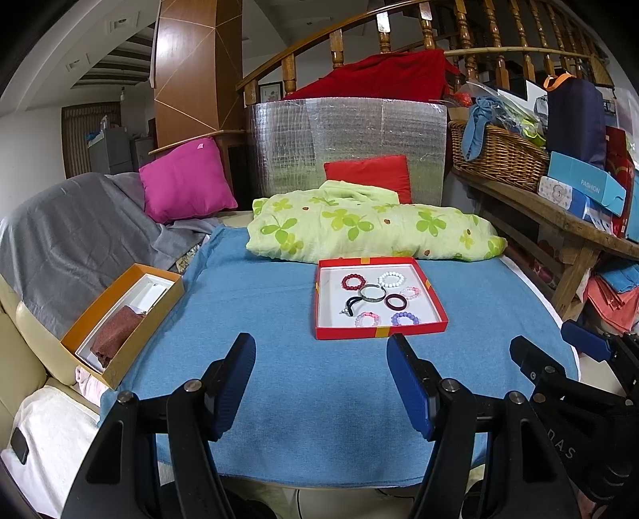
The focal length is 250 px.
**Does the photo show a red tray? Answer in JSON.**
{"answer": true}

